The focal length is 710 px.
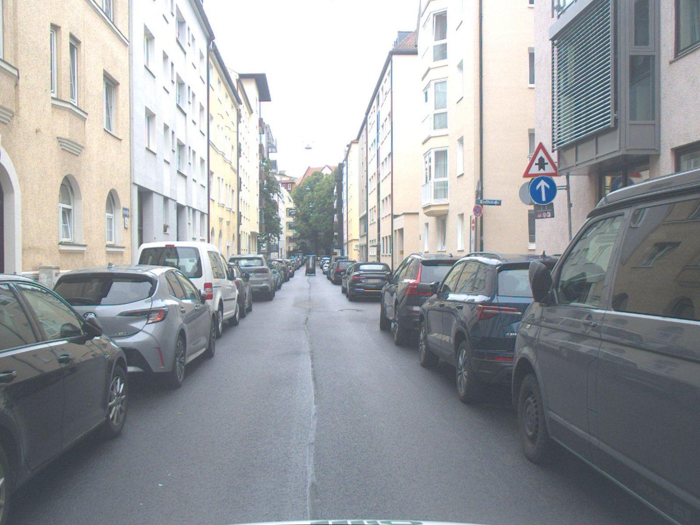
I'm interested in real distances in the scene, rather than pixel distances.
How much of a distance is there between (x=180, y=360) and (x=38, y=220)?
8172 millimetres

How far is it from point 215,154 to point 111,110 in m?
22.4

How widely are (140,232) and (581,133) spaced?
54.1 ft

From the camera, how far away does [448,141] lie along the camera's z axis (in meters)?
29.6

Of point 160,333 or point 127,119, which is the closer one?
point 160,333

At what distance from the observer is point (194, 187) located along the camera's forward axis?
3507 cm

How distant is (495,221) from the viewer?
2535cm

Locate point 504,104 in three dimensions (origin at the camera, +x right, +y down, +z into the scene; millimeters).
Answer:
(5502, -5369, 25357)

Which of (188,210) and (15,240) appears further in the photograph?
(188,210)

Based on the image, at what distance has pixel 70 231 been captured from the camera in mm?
17838

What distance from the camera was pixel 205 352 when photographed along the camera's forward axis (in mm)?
10999

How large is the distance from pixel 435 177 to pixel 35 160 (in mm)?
18496

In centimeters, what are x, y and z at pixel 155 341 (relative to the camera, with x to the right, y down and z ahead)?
(-220, 86, 793)

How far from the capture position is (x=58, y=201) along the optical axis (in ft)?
53.1

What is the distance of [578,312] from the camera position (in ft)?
16.0

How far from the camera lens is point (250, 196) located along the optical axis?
232ft

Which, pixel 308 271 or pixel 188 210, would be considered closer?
pixel 188 210

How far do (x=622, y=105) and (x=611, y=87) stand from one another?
36 cm

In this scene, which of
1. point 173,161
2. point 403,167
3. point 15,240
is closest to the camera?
point 15,240

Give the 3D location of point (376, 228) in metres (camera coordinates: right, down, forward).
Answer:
(2.22, -2.79, 60.72)

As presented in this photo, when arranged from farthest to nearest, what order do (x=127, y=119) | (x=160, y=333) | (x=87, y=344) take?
(x=127, y=119)
(x=160, y=333)
(x=87, y=344)

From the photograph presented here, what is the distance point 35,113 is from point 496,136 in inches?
627

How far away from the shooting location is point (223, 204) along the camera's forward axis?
4648cm
